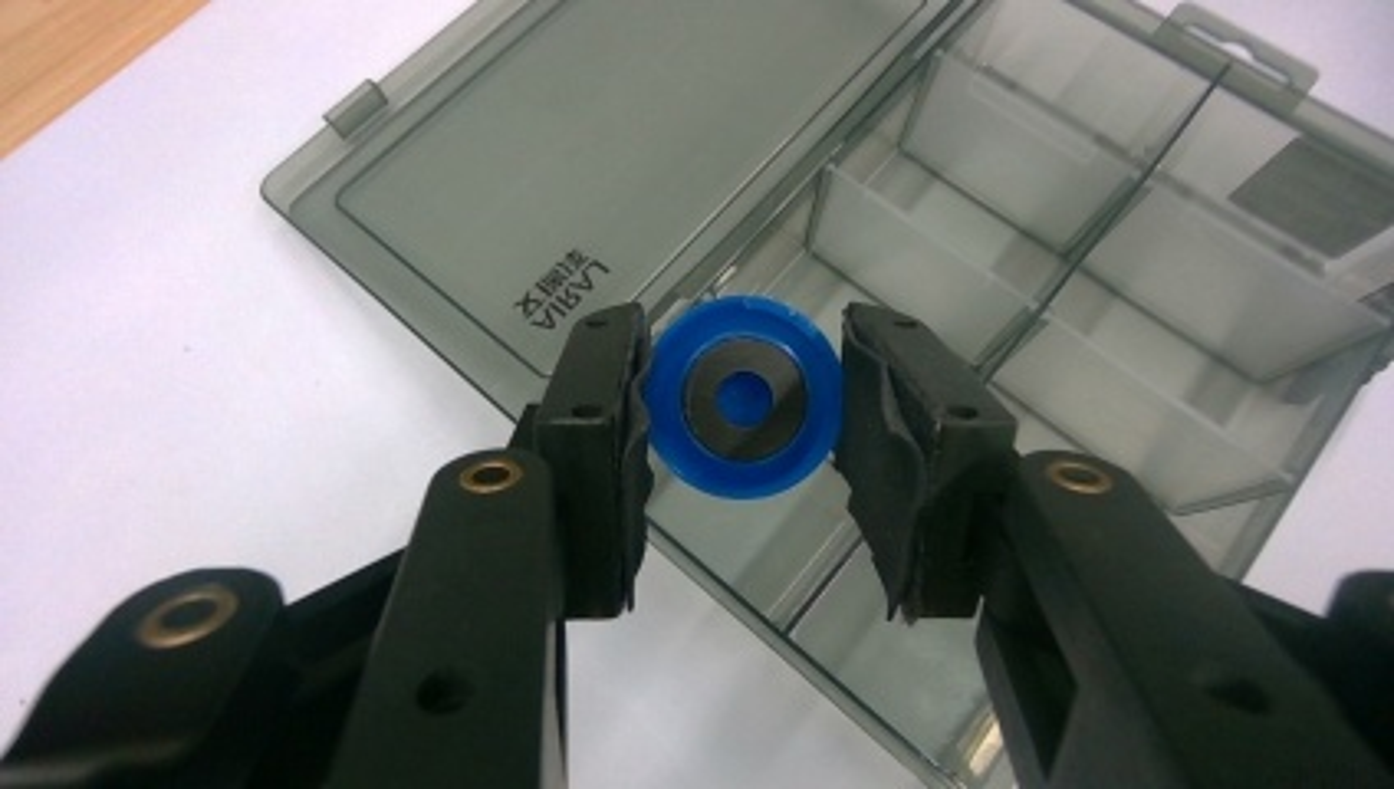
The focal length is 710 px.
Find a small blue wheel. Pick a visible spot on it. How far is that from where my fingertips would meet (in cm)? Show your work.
Where the fingertips would meet: pixel (762, 435), depth: about 11.2 cm
Small blue wheel: pixel (741, 392), depth: about 9.4 cm
Forward = object depth - fingertip depth = 9.4 - 11.2 = -1.8 cm
Right of the fingertips: about -0.4 cm
Down from the fingertips: about -0.7 cm
Distance = sqrt(forward^2 + right^2 + down^2) = sqrt((-1.8)^2 + (-0.4)^2 + (-0.7)^2) = 2.0 cm
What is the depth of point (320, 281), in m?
0.220
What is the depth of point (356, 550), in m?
0.191
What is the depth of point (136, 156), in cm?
23.7
